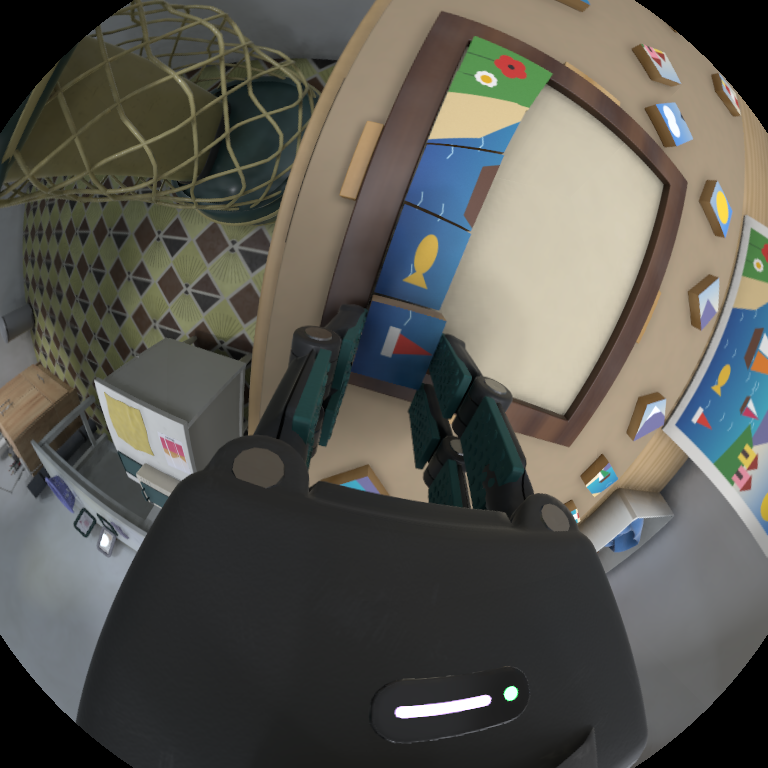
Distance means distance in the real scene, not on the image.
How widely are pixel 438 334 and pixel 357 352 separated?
4.1 centimetres

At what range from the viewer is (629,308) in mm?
142

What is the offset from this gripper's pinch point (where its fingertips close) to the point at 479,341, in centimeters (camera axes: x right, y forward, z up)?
(5.9, 4.1, 2.6)

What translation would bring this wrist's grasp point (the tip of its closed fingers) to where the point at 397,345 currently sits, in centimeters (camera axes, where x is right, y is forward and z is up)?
(0.4, 0.5, 1.7)

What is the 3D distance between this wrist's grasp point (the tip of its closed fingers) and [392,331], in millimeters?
24

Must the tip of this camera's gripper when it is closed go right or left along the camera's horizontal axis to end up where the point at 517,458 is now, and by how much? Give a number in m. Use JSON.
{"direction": "right", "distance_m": 0.030}

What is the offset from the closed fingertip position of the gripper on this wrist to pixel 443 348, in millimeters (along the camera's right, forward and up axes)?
(25, -5, 15)

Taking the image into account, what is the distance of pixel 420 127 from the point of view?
0.329 feet

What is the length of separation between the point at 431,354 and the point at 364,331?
35mm

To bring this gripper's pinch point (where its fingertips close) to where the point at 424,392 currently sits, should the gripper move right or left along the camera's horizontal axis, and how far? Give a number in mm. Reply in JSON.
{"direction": "right", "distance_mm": 18}

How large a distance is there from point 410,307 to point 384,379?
3.9 centimetres

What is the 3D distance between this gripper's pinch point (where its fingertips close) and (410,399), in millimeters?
56

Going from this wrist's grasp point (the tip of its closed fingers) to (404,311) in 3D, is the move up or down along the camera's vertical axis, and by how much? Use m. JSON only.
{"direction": "up", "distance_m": 0.032}

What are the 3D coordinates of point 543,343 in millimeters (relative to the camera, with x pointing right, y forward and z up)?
(110, 168, 28)

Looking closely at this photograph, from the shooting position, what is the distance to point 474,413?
9.2cm

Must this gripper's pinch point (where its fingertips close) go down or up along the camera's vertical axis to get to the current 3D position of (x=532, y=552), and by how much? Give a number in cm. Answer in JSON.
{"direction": "down", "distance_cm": 2.9}

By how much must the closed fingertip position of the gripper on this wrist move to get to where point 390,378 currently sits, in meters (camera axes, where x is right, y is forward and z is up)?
(0.001, 0.014, 0.001)

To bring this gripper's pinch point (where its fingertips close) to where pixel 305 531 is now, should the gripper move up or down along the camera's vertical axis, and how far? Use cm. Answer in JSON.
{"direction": "down", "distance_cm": 2.0}

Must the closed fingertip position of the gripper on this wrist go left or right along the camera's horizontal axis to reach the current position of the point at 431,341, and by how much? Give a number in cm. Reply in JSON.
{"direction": "right", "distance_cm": 2.1}

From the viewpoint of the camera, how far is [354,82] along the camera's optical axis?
0.305ft
